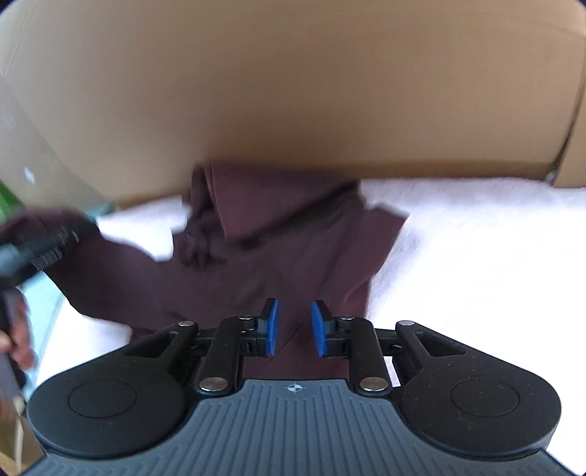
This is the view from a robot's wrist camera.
From where this photo was taken, how far away is the spot at pixel [287, 332]? Round it.
=> 18 cm.
quick q: the spot at pixel [269, 38] under 7 cm from the cam? Yes or no?
=> No.
How far away from the viewer does the spot at pixel [388, 36] sit? Round it.
=> 12 cm.
